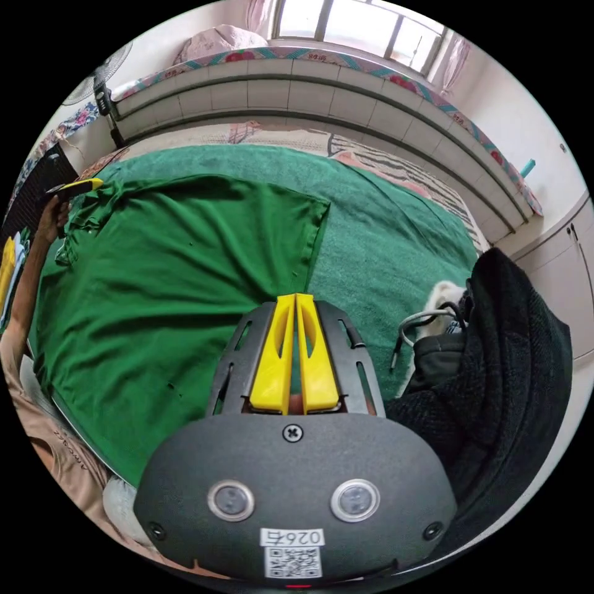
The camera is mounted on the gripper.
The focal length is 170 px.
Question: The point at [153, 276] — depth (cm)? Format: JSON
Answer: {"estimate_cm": 24.4}

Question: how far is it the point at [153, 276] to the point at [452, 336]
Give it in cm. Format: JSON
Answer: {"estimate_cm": 47.0}

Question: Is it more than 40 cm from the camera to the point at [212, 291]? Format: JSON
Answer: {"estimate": false}

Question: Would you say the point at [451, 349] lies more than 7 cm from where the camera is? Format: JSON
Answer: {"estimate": true}

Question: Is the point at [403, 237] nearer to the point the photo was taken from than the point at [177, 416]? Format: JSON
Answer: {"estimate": false}

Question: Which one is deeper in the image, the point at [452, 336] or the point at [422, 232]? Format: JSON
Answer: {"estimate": "point at [422, 232]"}

